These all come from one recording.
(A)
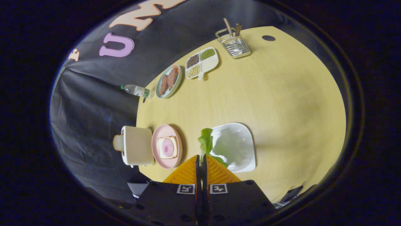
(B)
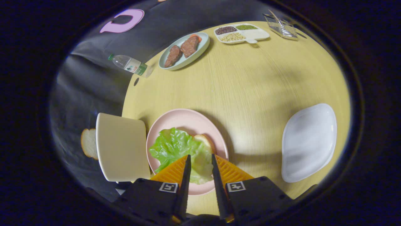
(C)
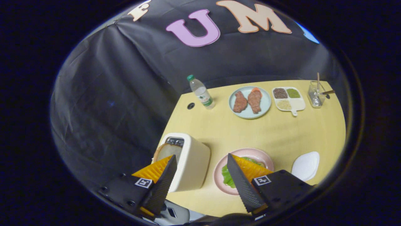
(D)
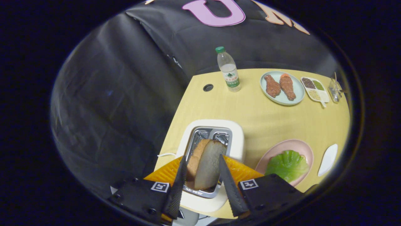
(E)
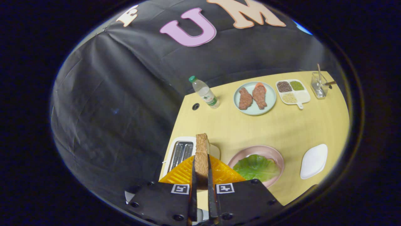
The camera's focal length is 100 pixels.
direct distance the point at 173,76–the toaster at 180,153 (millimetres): 675
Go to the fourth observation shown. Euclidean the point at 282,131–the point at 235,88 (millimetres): 273
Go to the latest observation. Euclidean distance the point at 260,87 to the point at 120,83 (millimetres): 871
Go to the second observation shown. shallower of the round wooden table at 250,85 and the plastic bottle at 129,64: round wooden table
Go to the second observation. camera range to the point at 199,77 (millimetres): 235
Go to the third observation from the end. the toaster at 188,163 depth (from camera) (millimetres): 250
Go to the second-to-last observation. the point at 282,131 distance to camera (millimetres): 259
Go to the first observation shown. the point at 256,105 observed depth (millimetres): 240
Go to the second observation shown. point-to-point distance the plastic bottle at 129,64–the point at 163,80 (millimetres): 193
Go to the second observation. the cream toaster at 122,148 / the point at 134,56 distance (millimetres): 702
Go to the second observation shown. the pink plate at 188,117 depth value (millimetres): 199
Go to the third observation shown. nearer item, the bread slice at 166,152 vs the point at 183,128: bread slice at 166,152
